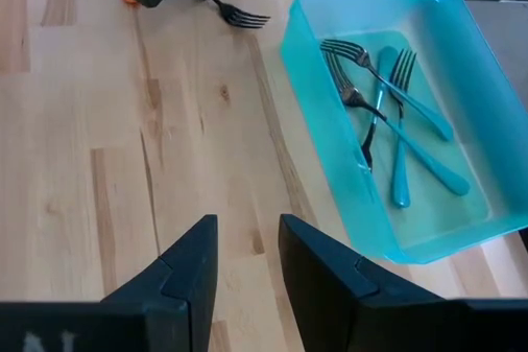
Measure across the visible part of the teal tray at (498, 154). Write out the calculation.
Real span ≈ 19.4 cm
Edge pixels: (314, 144), (504, 75)
Span in pixels = √((504 - 314)² + (144 - 75)²) = 202 px
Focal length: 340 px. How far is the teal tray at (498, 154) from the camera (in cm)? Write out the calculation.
Depth = focal length × real span / span in pixels = 340 × 19.4 / 202 = 32.7 cm
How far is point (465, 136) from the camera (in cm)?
36.2
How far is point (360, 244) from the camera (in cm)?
29.0
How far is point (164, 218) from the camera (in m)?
0.28
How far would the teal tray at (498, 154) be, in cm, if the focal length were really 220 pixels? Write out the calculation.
Depth = focal length × real span / span in pixels = 220 × 19.4 / 202 = 21.1 cm
